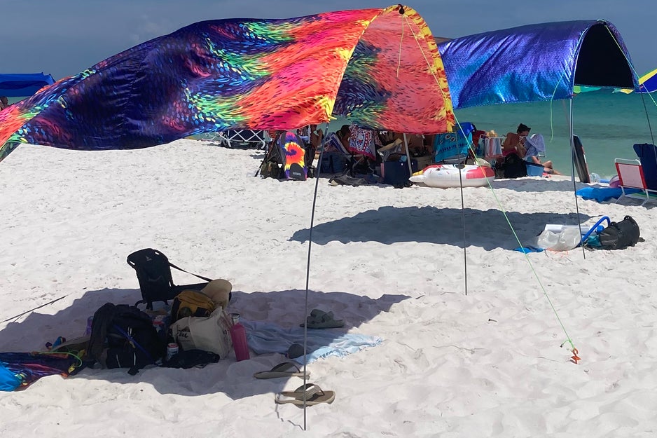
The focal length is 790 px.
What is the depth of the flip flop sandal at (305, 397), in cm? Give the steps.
Endpoints: (276, 403), (333, 391)
Actual size ≈ 37.5 cm
Size in the image = sqrt((333 - 276)^2 + (403 - 391)^2) = 58 px
Distance from the camera = focal length * actual size / size in the image = 790 * 37.5 / 58 = 510.8 cm
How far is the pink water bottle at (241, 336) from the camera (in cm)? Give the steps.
Endpoints: (235, 317), (243, 361)
Actual size ≈ 33.3 cm
Size in the image = sqrt((243 - 235)^2 + (361 - 317)^2) = 45 px
Distance from the camera = focal length * actual size / size in the image = 790 * 33.3 / 45 = 584.6 cm
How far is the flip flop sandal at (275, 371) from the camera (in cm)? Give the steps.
Endpoints: (254, 378), (299, 365)
Actual size ≈ 32.5 cm
Size in the image = sqrt((299 - 254)^2 + (378 - 365)^2) = 47 px
Distance from the camera = focal length * actual size / size in the image = 790 * 32.5 / 47 = 546.3 cm
